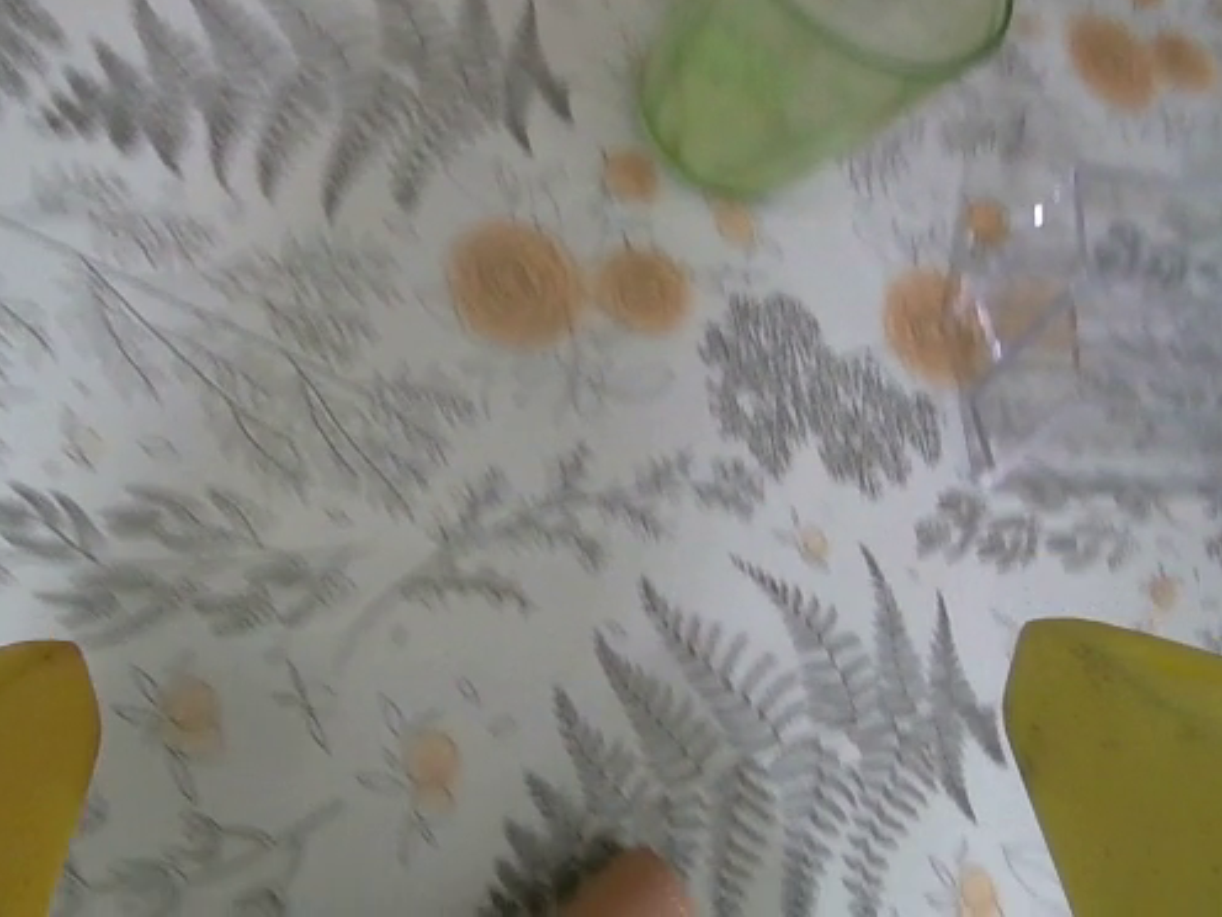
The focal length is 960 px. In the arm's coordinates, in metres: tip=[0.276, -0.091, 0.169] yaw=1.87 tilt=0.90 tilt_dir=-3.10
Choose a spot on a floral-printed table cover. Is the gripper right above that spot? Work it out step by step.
Floral-printed table cover: pixel (240, 314)
Going straight down, the gripper lands at: (352, 718)
Offset right in the image ≈ -0.037 m
Offset up in the image ≈ 0.100 m
Image right, in the arm's axes = (cos(yaw), sin(yaw)) = (cos(1.87), sin(1.87)) = (-0.295, 0.956)
Image up, in the arm's axes = (-sin(yaw), cos(yaw)) = (-0.956, -0.295)
Move = offset right × image right + offset up × image up = -0.037 × (-0.295, 0.956) + 0.100 × (-0.956, -0.295) = (-0.085, -0.065) m
Goal = tip + move = (0.276, -0.091) + (-0.085, -0.065) = (0.191, -0.156) m
Distance to move = √((-0.085)² + (-0.065)²) = 0.107 m
Lined up (within 0.02 m)? 0.107 ≥ 0.02, so no
